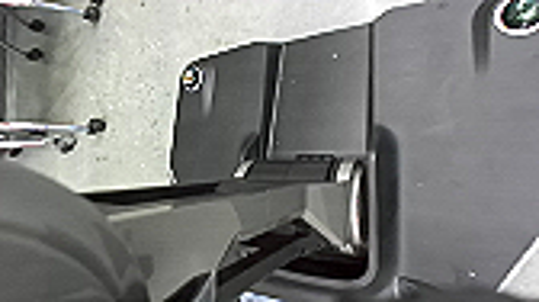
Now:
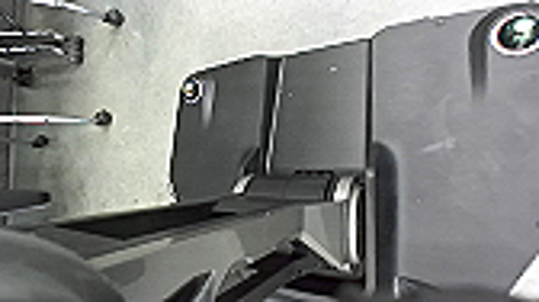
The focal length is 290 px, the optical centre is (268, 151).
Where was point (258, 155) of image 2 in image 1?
[258, 143]
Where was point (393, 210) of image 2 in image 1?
[395, 193]
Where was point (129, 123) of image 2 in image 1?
[128, 115]
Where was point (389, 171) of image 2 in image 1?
[391, 155]
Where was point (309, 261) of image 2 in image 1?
[313, 242]
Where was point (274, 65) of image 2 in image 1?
[274, 52]
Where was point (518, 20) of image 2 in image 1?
[521, 0]
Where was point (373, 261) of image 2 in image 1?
[376, 243]
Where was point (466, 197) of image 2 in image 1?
[468, 179]
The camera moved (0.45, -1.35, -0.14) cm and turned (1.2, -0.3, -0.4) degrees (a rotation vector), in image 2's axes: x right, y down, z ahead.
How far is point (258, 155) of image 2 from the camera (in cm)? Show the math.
In image 1: (258, 143)
Lens distortion: small
Corrected for the turn = (258, 143) rotated by (-1.2, 0.3, 0.4) degrees = (260, 149)
Parallax in y = 149 - 155 = -6 px, too small to triangulate
Depth by eye: about 52.7 cm
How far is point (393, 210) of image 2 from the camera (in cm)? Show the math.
In image 1: (395, 193)
Lens distortion: small
Corrected for the turn = (395, 193) rotated by (-1.2, 0.3, 0.4) degrees = (397, 200)
Parallax in y = 200 - 210 = -10 px
Pixels from centre = 200 - 151 = 49 px
Depth = (focal length * move down - pixels from centre * move ahead) / parallax = (290 * (-1.35) - 49 * (-0.14)) / (-10) = (-391.5 - (-6.86)) / (-10) = -384.64 / (-10) = 38.5 cm
